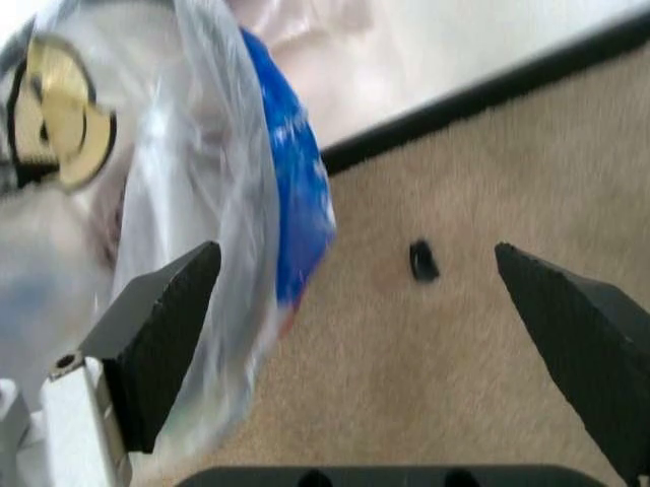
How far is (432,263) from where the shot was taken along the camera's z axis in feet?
1.49

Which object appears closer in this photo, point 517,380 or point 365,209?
point 517,380

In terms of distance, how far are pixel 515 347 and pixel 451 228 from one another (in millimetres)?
142

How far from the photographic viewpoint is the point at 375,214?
524mm

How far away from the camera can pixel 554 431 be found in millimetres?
328

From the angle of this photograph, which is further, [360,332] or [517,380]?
[360,332]

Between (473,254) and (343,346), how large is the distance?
201 mm

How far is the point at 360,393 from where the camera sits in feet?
1.44

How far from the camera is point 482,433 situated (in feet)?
1.16

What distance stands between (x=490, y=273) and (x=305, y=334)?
0.27m

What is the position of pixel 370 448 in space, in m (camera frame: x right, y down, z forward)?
(0.060, 0.189, 0.406)

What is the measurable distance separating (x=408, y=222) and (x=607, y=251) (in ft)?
0.76

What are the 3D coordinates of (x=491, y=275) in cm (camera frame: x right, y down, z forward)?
(21.5, 2.9, 41.6)

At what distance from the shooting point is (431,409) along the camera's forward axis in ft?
1.28

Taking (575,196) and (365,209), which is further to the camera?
(365,209)

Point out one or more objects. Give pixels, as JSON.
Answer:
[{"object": "garbage bag", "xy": [203, 202]}]

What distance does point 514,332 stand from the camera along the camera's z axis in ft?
1.24

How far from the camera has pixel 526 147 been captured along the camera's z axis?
1.466ft
